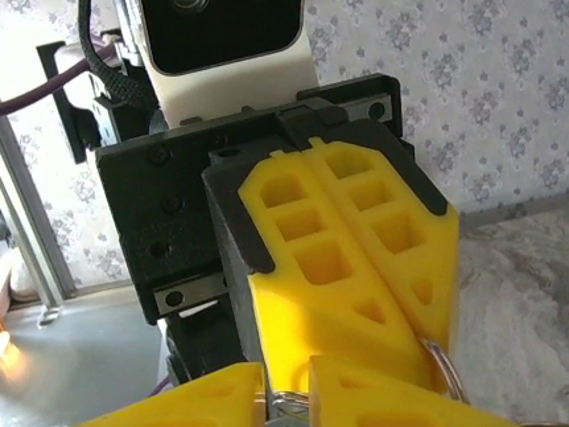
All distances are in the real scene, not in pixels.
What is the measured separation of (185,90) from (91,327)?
619mm

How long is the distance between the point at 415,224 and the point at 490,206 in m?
0.766

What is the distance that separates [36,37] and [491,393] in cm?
64.8

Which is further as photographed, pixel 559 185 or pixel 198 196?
pixel 559 185

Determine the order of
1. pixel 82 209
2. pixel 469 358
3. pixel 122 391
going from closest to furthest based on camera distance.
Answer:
pixel 469 358, pixel 122 391, pixel 82 209

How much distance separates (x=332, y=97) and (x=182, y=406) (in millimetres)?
119

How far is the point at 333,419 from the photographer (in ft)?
0.231

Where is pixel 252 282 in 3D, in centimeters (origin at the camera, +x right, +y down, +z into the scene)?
(-0.7, 1.4, 10.7)

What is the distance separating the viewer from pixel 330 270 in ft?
0.373

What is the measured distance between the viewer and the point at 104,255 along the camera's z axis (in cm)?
76.5

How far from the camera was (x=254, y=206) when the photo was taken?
0.119 metres

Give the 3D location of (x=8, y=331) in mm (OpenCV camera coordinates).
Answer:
(-382, 162, 714)

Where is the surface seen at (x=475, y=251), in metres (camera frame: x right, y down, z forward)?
(0.262, 0.052, 0.709)

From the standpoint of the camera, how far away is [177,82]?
0.150 metres

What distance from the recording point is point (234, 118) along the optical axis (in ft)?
0.489

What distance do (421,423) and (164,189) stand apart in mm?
98

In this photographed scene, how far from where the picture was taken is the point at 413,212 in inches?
4.66

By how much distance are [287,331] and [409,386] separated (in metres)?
0.033

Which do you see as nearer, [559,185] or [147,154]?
[147,154]

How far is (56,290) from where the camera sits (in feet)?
2.452

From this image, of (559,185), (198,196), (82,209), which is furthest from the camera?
(559,185)

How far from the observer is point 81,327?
27.53 inches

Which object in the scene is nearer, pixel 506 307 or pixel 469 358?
pixel 469 358
